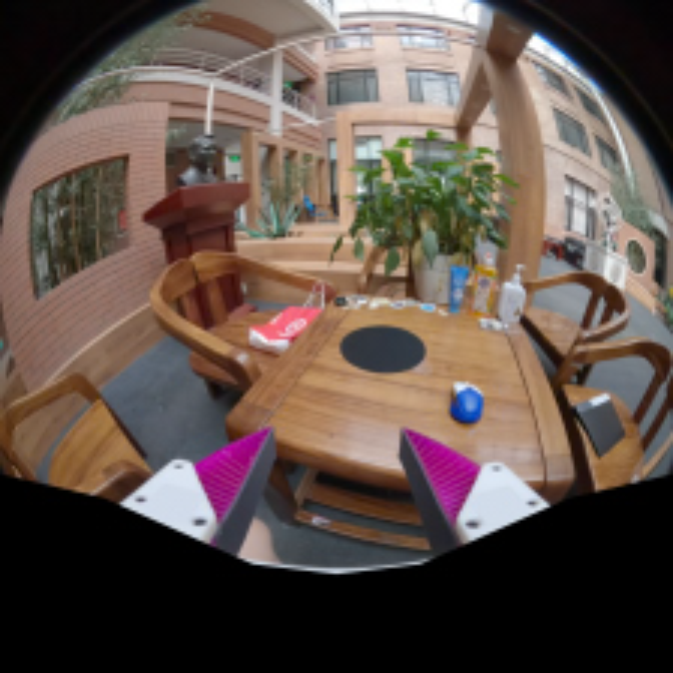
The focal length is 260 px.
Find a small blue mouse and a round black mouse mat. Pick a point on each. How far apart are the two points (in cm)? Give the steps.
Small blue mouse: pixel (467, 401), depth ≈ 42.6 cm
Round black mouse mat: pixel (383, 350), depth ≈ 64.8 cm
Offset across the image ≈ 14.7 cm
Depth offset = 64.8 - 42.6 = 22.2 cm
Distance = √(offset across the image² + depth offset²) = √(14.7² + 22.2²) = 26.6 cm
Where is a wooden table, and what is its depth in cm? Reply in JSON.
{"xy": [362, 416], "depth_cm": 46.3}
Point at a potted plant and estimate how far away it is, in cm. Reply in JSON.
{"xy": [425, 211], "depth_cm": 106.6}
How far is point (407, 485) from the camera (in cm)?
35.1
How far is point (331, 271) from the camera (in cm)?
195.6
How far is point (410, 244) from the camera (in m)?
1.138
